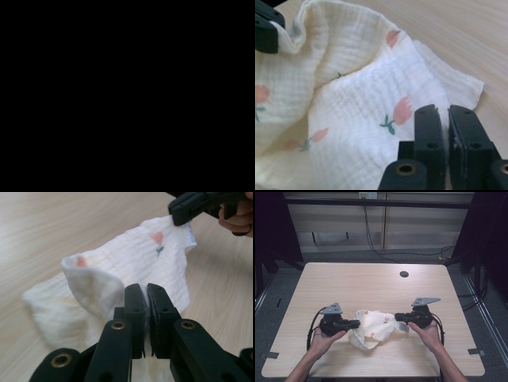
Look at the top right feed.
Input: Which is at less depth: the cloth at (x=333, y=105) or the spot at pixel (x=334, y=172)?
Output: the spot at pixel (x=334, y=172)
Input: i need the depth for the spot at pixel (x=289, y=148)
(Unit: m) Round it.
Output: approx. 0.22m
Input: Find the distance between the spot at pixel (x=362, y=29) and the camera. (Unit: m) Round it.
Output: approx. 0.21m
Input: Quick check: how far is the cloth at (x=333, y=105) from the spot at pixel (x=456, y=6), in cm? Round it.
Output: approx. 21cm
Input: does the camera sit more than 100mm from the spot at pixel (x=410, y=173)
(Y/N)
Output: N
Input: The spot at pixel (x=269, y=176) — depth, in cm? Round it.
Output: approx. 21cm
